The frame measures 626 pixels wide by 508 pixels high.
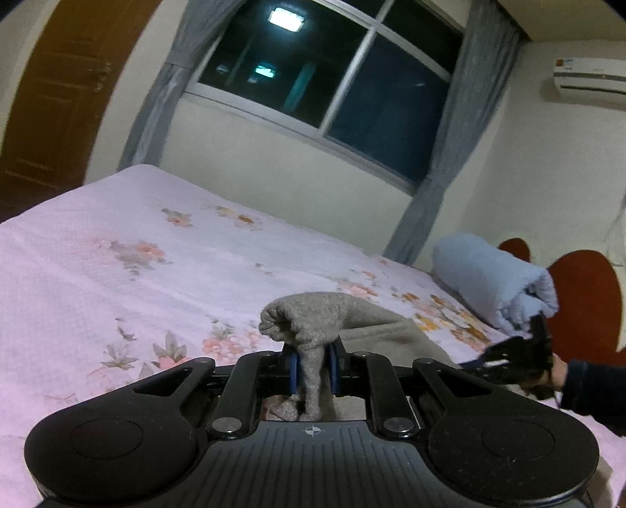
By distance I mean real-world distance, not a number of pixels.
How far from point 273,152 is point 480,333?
4.292 ft

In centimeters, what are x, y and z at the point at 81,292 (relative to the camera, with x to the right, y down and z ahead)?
(-26.4, 2.3, 25.6)

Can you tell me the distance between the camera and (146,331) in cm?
27.2

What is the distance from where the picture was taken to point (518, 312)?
3.301ft

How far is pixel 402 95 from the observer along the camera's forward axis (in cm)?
158.2

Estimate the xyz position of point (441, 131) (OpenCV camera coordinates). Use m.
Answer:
(0.840, -0.929, 1.632)

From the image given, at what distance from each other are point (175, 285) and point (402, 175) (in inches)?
69.85

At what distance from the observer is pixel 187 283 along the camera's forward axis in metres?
0.402

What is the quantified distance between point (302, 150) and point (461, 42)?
5.156ft

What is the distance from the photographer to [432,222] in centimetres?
181.9

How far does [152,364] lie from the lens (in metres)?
0.240

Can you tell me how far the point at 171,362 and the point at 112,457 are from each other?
243 millimetres

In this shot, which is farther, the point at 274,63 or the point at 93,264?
the point at 274,63

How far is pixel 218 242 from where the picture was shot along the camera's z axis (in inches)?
24.26

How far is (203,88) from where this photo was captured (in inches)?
49.62

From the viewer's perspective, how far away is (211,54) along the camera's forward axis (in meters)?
1.204

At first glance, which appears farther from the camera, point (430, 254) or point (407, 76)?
point (430, 254)

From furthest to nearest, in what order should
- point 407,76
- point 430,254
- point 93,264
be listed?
point 430,254 > point 407,76 > point 93,264

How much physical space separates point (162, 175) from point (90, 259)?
0.740 meters

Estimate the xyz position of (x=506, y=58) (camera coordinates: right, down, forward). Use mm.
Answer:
(1499, -1673, 1433)

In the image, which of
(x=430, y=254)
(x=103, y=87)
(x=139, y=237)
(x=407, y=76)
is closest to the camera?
(x=139, y=237)

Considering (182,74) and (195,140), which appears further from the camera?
(195,140)

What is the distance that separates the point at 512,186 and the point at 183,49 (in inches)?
82.78
